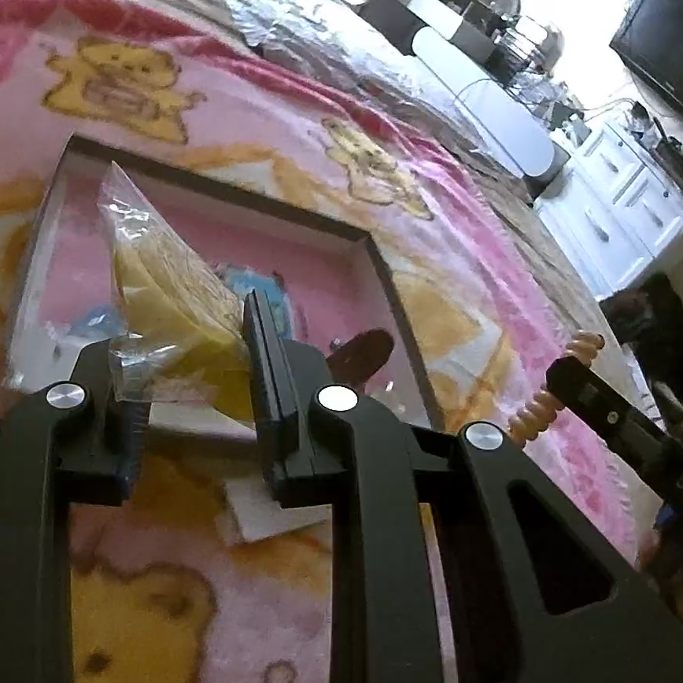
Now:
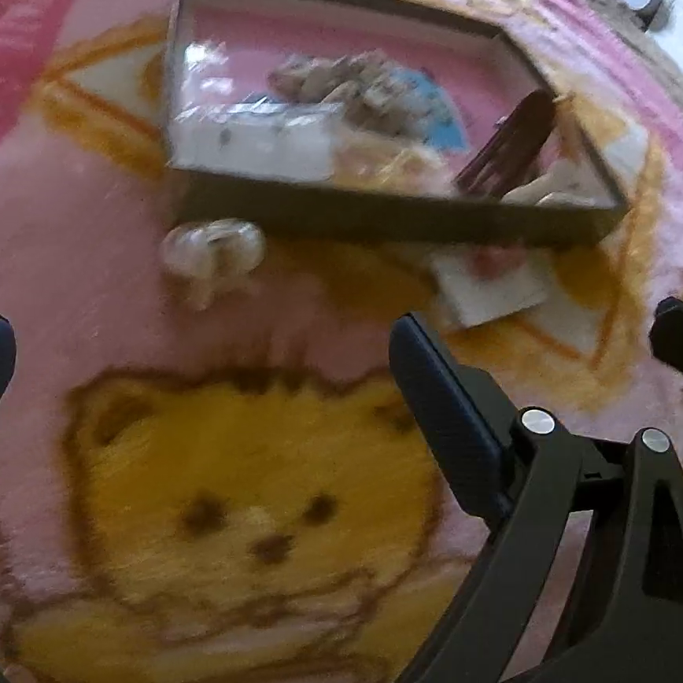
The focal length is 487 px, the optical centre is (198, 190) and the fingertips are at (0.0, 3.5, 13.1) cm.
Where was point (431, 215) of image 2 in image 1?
[229, 447]
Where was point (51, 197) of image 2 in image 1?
out of view
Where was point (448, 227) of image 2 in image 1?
[245, 455]
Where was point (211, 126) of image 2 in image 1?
[47, 339]
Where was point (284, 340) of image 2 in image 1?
[83, 531]
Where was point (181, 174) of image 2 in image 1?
[10, 391]
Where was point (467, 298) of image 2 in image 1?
[249, 516]
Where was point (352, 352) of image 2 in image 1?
[140, 548]
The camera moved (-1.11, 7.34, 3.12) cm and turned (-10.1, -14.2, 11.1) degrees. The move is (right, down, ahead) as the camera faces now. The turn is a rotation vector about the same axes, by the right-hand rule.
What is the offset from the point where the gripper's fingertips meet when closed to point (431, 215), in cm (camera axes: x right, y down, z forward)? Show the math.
In image 1: (229, 447)
Lens distortion: too large to triangulate
Estimated depth: about 21.3 cm
Right of the camera: about 11.1 cm
Down from the camera: about 1.2 cm
From the fingertips = (right, down, depth) - fingertips = (11.1, 1.2, 21.3) - (0.0, 3.5, 13.1) = (11.1, -2.3, 8.2) cm
Is that point where the fingertips would close? no
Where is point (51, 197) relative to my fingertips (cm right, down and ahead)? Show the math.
In image 1: out of view, so can't triangulate
Estimated depth: about 23.2 cm
Right of the camera: about -7.3 cm
Down from the camera: about 0.4 cm
From the fingertips = (right, down, depth) - fingertips = (-7.3, 0.4, 23.2) - (0.0, 3.5, 13.1) = (-7.3, -3.1, 10.1) cm
Is that point where the fingertips would close? no
